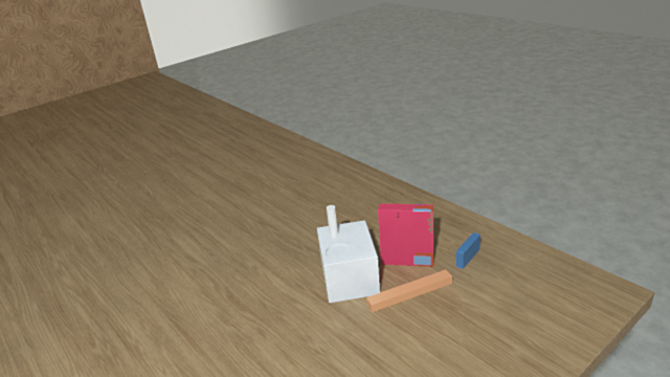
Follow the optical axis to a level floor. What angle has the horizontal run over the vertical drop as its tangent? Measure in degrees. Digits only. 60
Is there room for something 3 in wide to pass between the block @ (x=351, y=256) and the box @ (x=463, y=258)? yes
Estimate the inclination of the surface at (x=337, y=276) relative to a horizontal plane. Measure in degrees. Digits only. 90
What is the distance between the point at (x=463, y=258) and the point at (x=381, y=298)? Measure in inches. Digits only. 6
